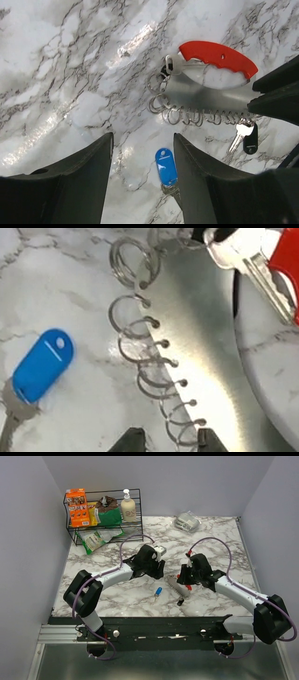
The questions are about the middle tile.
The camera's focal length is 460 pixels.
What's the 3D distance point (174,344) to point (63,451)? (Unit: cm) 9.6cm
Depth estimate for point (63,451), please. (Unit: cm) 26.0cm
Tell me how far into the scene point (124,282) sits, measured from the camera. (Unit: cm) 22.6cm
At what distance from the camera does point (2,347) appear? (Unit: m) 0.268m
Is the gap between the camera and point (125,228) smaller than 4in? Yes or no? No
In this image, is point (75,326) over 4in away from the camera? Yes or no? Yes
